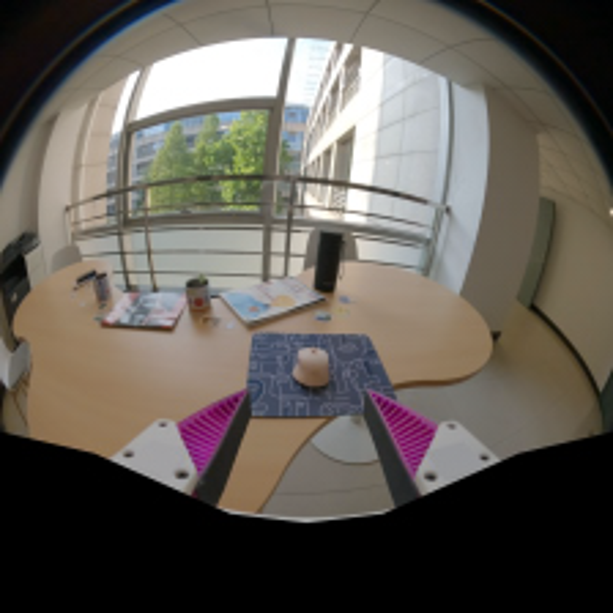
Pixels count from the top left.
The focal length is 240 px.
The spot at [362, 447] appears at a camera distance of 106.5 cm.
The z-distance from the camera to the spot at [233, 384] is 44.5 cm.
Measured in 3D, the distance from the spot at [362, 447] to the spot at [466, 444] is 122.3 cm.
The distance from the camera to the spot at [119, 201] is 158.6 cm.
In camera coordinates, the spot at [198, 324] has a depth of 60.2 cm.
Measured from the camera, the spot at [436, 335] is 66.6 cm away.
Measured from the camera, the farther of the spot at [119, 420] and the spot at [466, 444] is the spot at [119, 420].
